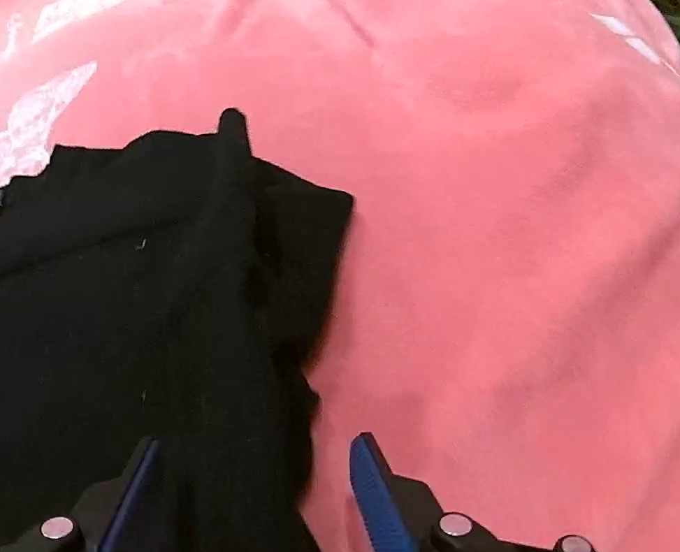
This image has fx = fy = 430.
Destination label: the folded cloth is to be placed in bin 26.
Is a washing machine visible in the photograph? No, there is no washing machine in view.
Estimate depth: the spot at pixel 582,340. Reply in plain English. The z-distance from the camera to the spot at pixel 582,340 is 172 mm.
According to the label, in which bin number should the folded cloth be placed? The folded cloth should be placed in bin 26.
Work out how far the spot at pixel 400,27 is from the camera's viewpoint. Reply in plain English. The estimated depth of the spot at pixel 400,27 from the camera is 331 mm.
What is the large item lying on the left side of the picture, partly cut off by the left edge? A piece of black cloth, possibly a garment
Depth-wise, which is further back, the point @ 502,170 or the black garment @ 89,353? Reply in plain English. Looking at the point @ 502,170 and the black garment @ 89,353, the one further back is the point @ 502,170.
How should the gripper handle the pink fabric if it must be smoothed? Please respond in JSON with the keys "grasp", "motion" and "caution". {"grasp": "Pinch a free edge or a raised fold lightly between the fingertips.", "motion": "Pull slowly outward, keeping the fabric close to the surface beneath it.", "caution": "Avoid disturbing anything that is resting on the fabric."}
